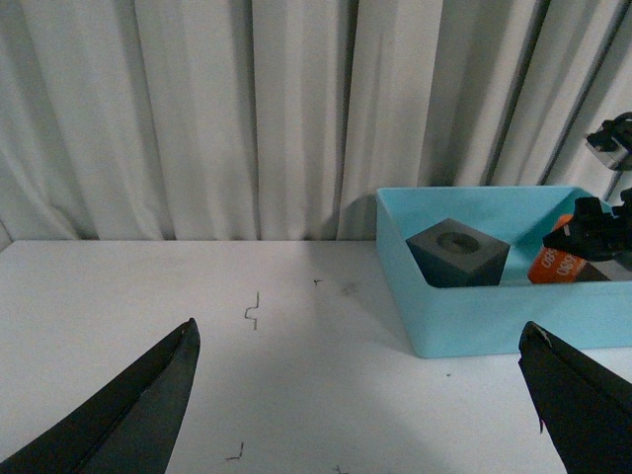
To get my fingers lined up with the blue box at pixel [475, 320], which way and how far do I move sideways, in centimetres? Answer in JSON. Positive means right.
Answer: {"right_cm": 15.2}
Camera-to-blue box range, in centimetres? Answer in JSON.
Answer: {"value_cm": 39.4}
